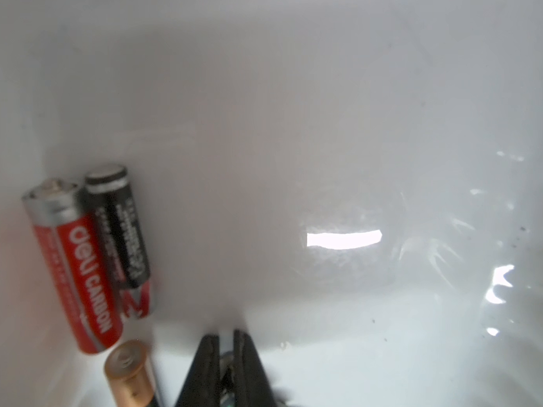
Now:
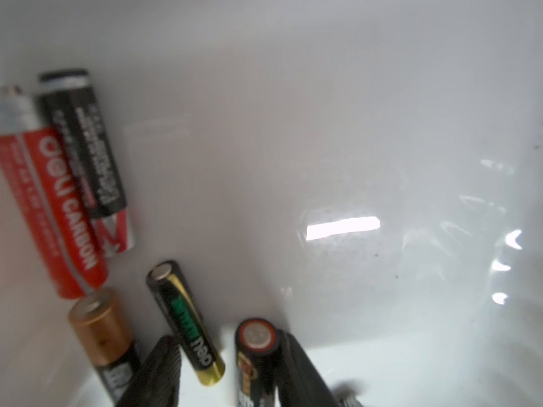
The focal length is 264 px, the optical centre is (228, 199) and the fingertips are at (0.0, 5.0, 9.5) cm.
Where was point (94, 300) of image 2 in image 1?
[125, 357]
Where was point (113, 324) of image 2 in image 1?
[143, 378]
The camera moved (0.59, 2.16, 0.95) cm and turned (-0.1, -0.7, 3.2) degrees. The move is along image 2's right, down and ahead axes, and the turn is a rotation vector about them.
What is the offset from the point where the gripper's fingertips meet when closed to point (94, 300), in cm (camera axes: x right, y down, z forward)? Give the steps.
In image 1: (125, 357)
Lens distortion: small, but non-square pixels can throw off triangulation
Estimated depth ≈ 8.0 cm
Right of the camera ≈ -4.0 cm
Down from the camera ≈ 2.9 cm
Offset = (right, down, depth) − fingertips = (-4.0, 2.9, 8.0) − (0.0, 5.0, 9.5) = (-4.0, -2.1, -1.5) cm
Between the fingers? no
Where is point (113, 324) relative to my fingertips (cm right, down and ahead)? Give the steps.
In image 1: (143, 378)
Lens distortion: small, but non-square pixels can throw off triangulation
Estimated depth ≈ 8.0 cm
Right of the camera ≈ -3.5 cm
Down from the camera ≈ 3.6 cm
Offset = (right, down, depth) − fingertips = (-3.5, 3.6, 8.0) − (0.0, 5.0, 9.5) = (-3.5, -1.4, -1.5) cm
Between the fingers? no
